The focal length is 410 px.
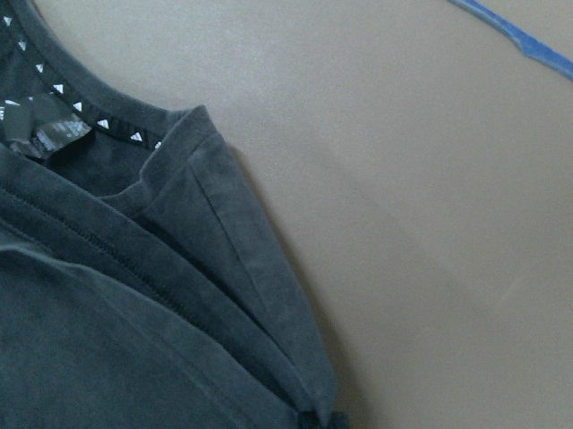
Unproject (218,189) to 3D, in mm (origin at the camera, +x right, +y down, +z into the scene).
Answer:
(-32, -11, 190)

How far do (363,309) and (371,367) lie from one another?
2.6cm

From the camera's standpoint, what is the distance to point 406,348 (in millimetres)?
187

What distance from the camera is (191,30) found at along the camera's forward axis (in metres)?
0.226

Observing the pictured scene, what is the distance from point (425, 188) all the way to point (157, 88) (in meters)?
0.150

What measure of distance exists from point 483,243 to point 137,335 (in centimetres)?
16.0

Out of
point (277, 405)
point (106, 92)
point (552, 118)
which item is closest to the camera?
point (277, 405)

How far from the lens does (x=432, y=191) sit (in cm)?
19.3

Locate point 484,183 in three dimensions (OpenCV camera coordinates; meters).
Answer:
(0.090, -0.014, 0.190)

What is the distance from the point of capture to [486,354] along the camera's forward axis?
18.1cm

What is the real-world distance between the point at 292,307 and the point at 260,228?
0.038 meters

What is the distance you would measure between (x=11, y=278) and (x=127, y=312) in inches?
2.49

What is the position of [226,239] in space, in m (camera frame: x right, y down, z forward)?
(-0.028, 0.012, 0.186)

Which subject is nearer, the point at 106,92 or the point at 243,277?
the point at 243,277

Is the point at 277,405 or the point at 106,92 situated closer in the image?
the point at 277,405

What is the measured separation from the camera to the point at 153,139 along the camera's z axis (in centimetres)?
21.0

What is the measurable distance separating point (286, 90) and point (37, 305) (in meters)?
0.159

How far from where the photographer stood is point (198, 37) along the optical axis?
225 mm

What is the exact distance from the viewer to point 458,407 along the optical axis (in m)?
0.180

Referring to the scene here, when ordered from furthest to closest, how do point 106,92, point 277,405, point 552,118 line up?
point 106,92 → point 552,118 → point 277,405

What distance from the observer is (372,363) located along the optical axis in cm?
18.9

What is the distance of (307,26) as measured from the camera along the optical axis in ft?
0.702
